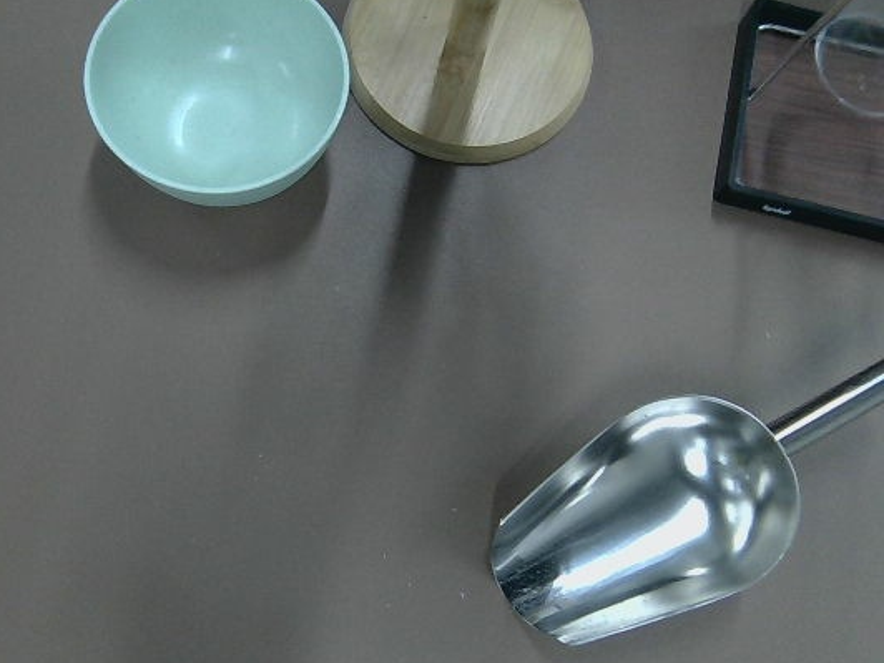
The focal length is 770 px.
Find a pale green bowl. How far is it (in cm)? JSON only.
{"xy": [216, 75], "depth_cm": 43.9}
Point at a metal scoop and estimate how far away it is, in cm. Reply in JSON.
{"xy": [672, 512], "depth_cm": 38.2}
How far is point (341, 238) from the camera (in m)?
0.434
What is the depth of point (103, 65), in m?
0.397
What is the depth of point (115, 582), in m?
0.386
